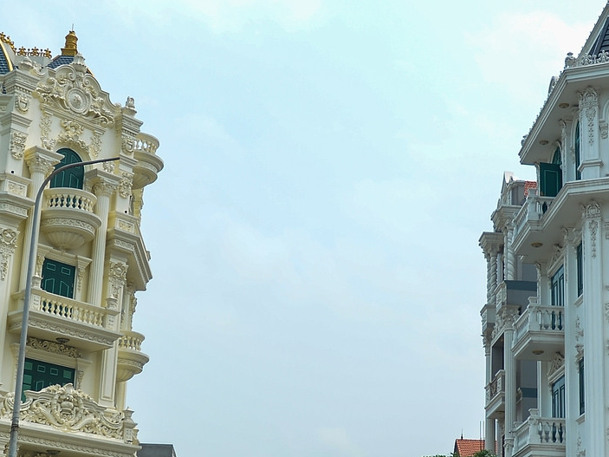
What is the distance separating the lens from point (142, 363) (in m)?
44.4

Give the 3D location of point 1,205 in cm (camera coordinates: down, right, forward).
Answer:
(-69, -995, 3878)

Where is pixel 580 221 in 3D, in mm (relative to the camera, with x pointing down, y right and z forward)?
(-191, 8304, 34579)

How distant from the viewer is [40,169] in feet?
131

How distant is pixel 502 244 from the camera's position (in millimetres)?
45762

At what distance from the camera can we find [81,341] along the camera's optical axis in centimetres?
3982

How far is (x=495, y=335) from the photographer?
46082 millimetres

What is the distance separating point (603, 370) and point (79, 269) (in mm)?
19059

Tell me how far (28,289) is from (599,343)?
15.8 meters

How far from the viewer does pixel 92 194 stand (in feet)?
135

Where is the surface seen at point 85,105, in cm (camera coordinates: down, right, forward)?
(-438, -788, 4268)

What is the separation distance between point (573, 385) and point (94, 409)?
1598 cm

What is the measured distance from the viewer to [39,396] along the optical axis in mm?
37372

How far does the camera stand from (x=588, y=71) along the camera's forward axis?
3398 centimetres

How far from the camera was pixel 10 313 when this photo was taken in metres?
38.5

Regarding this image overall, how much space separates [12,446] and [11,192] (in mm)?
17514
